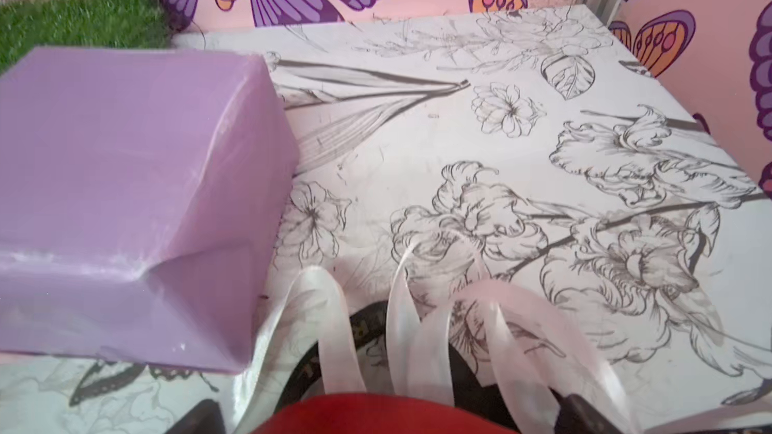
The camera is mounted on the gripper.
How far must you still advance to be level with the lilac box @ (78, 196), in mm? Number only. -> 52
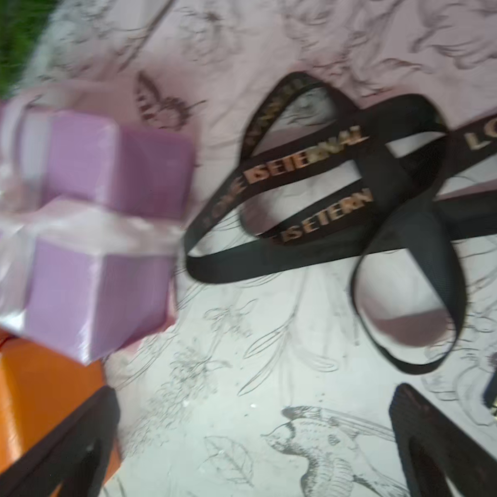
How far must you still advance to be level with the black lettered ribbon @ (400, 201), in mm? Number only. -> 110
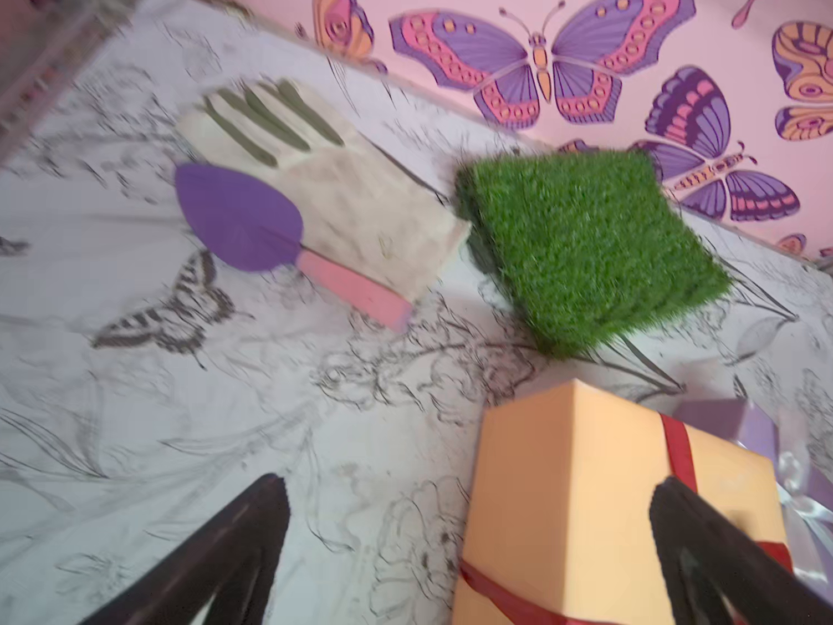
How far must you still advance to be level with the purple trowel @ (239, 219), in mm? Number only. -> 228
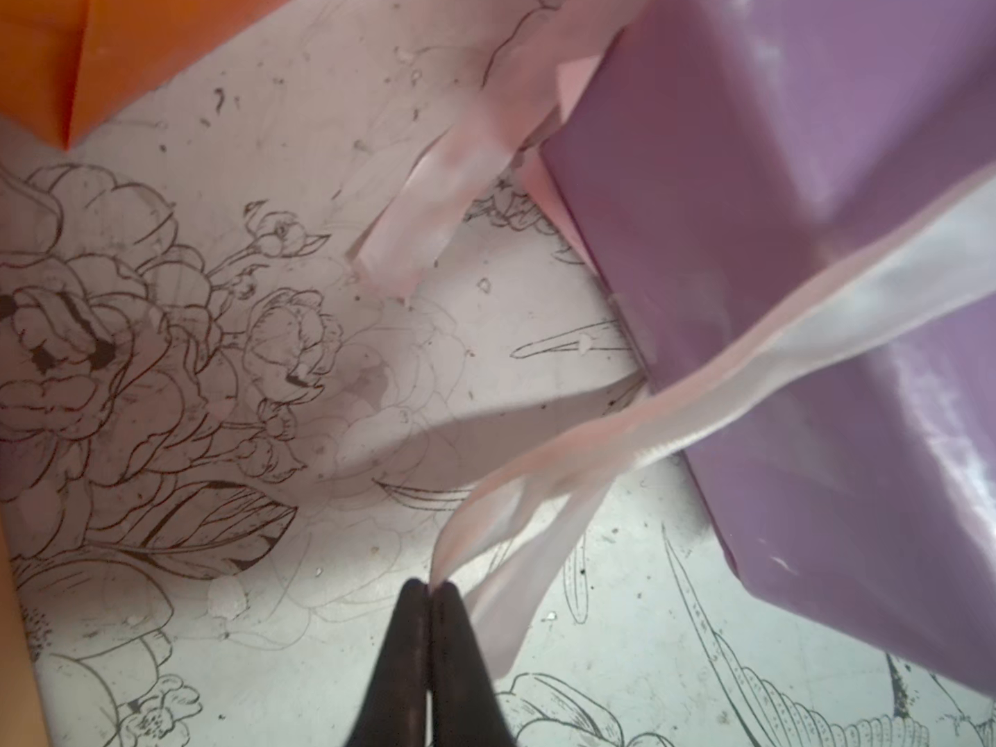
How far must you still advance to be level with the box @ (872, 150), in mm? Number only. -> 17
